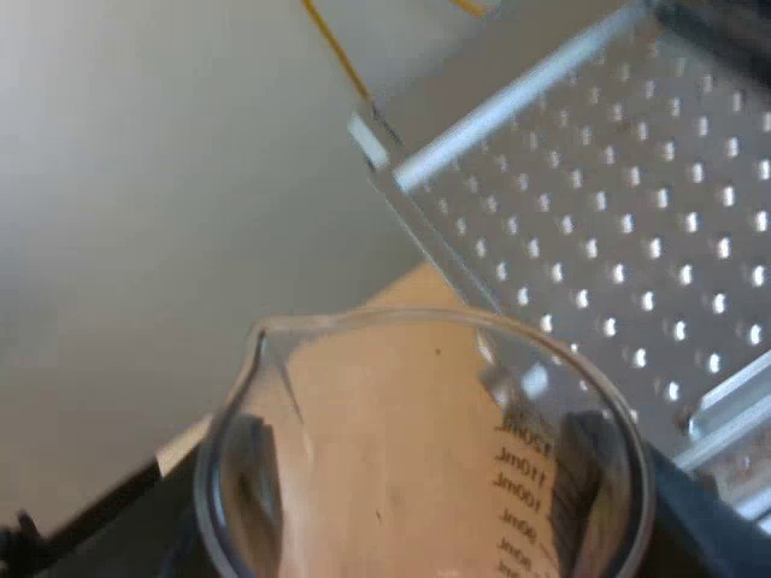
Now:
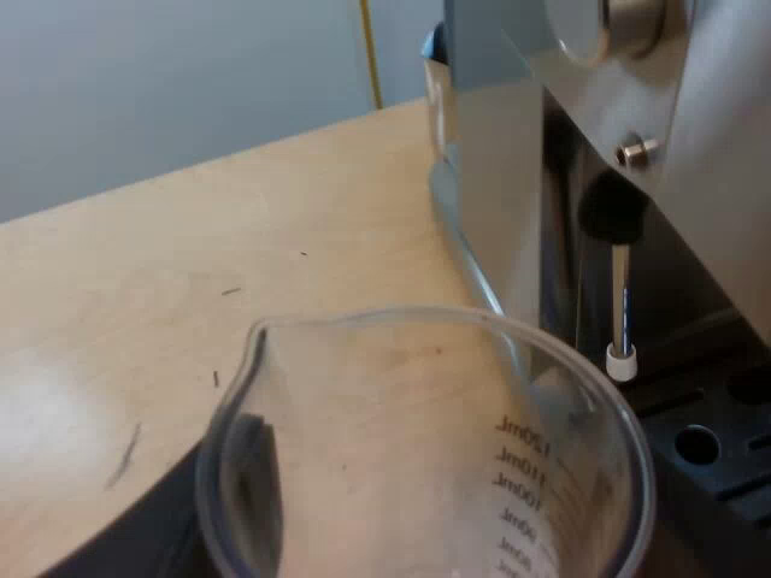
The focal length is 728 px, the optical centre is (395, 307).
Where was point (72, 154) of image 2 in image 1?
[210, 310]
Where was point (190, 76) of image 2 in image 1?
[277, 222]
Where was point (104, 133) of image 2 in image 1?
[227, 286]
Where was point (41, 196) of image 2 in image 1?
[197, 347]
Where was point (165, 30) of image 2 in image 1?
[248, 199]
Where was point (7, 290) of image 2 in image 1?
hidden
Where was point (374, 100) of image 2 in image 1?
hidden
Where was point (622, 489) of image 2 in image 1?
on the gripper
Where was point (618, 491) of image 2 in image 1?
on the gripper
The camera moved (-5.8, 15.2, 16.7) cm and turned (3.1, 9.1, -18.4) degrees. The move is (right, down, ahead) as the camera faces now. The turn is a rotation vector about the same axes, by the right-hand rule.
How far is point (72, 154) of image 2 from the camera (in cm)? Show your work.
Same point in image 1: (210, 310)
Lens distortion: small
Corrected for the turn = (210, 310) rotated by (-3.1, -9.1, 18.4) degrees = (85, 269)
Parallax in y = 269 - 154 = 115 px
Pixels from centre = 269 - 307 = -38 px
Depth = (focal length * move down - pixels from centre * move ahead) / parallax = (728 * 15.2 - (-38) * 16.7) / 115 = (11065.6 - (-634.6)) / 115 = 11700.2 / 115 = 101.7 cm
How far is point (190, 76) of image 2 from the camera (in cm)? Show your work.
Same point in image 1: (277, 222)
Lens distortion: small
Corrected for the turn = (277, 222) rotated by (-3.1, -9.1, 18.4) degrees = (185, 206)
Parallax in y = 206 - 76 = 130 px
Pixels from centre = 206 - 307 = -101 px
Depth = (focal length * move down - pixels from centre * move ahead) / parallax = (728 * 15.2 - (-101) * 16.7) / 130 = (11065.6 - (-1686.7)) / 130 = 12752.3 / 130 = 98.1 cm
